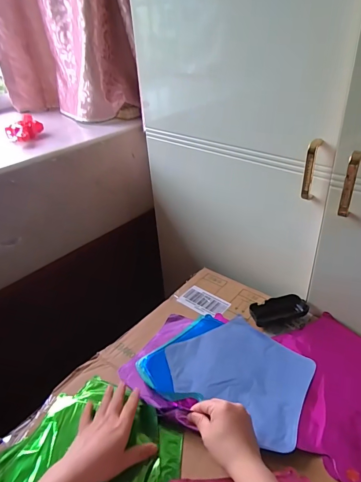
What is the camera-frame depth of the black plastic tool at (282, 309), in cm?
64.7
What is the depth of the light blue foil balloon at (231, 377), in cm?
55.3
